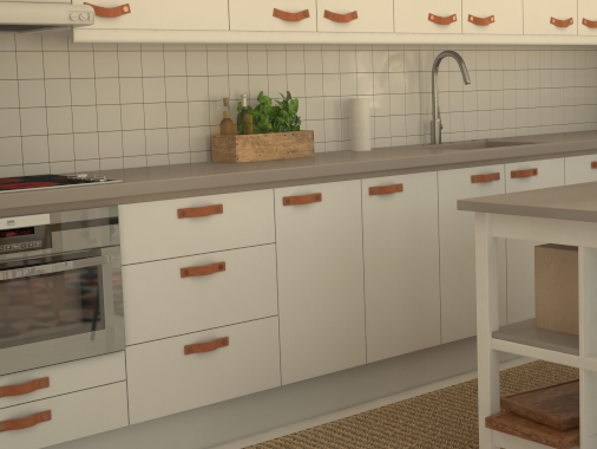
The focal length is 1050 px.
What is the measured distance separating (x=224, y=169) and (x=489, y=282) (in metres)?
1.07

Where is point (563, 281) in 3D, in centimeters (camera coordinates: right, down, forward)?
(75, 16, 296)

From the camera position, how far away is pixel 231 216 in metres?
3.49

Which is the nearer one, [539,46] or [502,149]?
[502,149]

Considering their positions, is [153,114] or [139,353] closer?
[139,353]

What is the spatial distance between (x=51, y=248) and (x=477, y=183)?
1862mm

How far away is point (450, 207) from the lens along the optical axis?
414 cm

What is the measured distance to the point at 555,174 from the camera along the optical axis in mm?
4542

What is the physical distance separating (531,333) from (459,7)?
1.88 metres

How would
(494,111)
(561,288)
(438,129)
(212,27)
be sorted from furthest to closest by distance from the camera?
1. (494,111)
2. (438,129)
3. (212,27)
4. (561,288)

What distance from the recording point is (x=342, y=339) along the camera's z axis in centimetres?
384

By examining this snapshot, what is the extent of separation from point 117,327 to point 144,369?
7.0 inches

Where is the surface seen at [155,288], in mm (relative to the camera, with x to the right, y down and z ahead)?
(-452, 203, 3330)

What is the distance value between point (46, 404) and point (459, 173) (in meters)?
1.88

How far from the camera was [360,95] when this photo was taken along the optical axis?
179 inches

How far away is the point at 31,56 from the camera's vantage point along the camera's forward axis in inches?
142

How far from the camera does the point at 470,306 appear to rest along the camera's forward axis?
426 centimetres

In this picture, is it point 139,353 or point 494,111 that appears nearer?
point 139,353

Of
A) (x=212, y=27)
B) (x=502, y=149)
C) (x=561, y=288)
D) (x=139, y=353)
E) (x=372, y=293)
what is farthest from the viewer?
(x=502, y=149)

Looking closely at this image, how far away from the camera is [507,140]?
192 inches

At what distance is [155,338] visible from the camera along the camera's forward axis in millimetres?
3345

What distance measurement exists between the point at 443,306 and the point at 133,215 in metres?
1.45

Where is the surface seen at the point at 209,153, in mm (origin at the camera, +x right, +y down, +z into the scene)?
(-346, -278, 4081)
